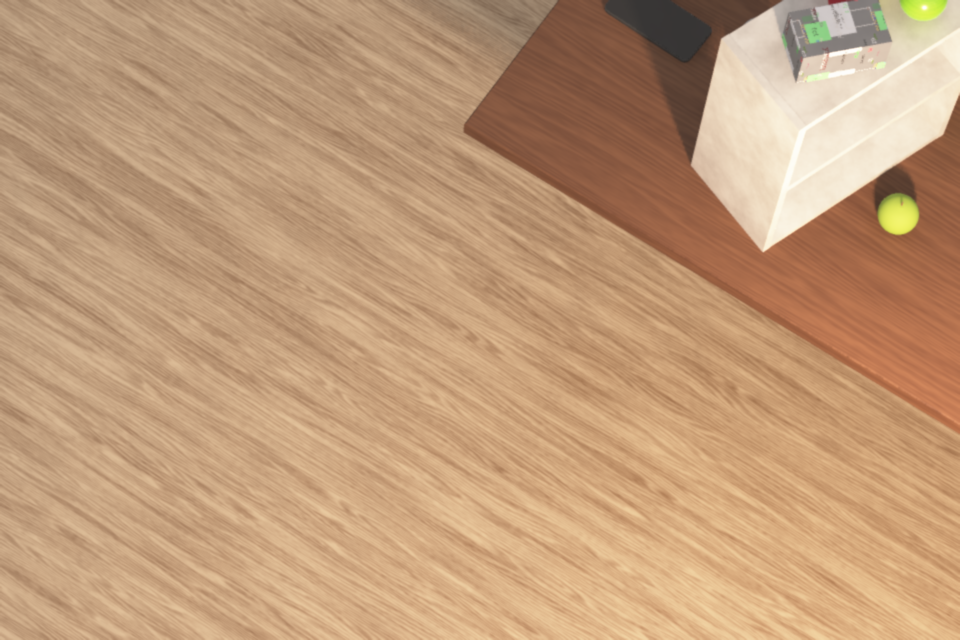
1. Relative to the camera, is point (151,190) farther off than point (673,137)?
Yes
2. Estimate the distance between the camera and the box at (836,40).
4.2 m
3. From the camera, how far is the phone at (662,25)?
4.7 m
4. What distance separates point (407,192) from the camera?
5.4 m
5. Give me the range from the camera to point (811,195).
4.6 m
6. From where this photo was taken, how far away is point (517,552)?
5.1 m
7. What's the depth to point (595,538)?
5.1 m
